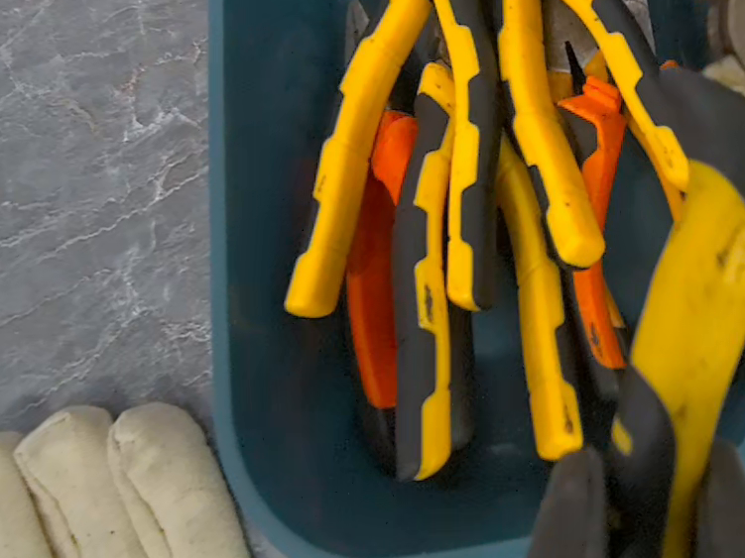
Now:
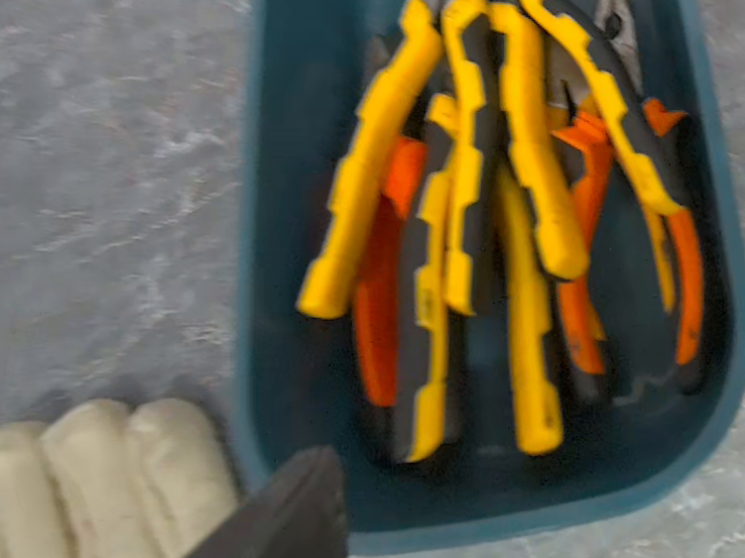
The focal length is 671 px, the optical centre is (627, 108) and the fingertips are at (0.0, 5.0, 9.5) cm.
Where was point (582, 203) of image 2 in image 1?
[595, 181]
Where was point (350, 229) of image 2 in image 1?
[338, 217]
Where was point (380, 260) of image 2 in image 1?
[373, 250]
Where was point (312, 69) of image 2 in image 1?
[287, 39]
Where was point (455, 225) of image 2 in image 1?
[455, 211]
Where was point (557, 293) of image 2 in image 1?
[571, 281]
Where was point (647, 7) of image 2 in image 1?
out of view
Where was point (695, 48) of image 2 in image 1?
[712, 0]
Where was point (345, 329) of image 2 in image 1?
[339, 325]
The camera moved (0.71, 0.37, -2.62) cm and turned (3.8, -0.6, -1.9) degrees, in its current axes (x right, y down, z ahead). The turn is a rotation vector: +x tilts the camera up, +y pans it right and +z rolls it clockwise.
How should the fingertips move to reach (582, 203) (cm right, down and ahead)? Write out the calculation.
Match in image 1: (595, 181)
Lens distortion: small, but non-square pixels can throw off triangulation
Depth ≈ 24.2 cm
Right of the camera ≈ -1.6 cm
Down from the camera ≈ 3.2 cm
From the fingertips = (right, down, depth) - fingertips = (-1.6, 3.2, 24.2) - (0.0, 5.0, 9.5) = (-1.6, -1.8, 14.7) cm
Would closing now pinch that exact spot? no
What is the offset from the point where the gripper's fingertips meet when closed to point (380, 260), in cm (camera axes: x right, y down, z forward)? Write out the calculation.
Match in image 1: (373, 250)
Lens distortion: small, but non-square pixels can throw off triangulation
Depth ≈ 26.3 cm
Right of the camera ≈ -9.7 cm
Down from the camera ≈ 5.6 cm
From the fingertips = (right, down, depth) - fingertips = (-9.7, 5.6, 26.3) - (0.0, 5.0, 9.5) = (-9.7, 0.6, 16.8) cm
Would closing now pinch that exact spot? no
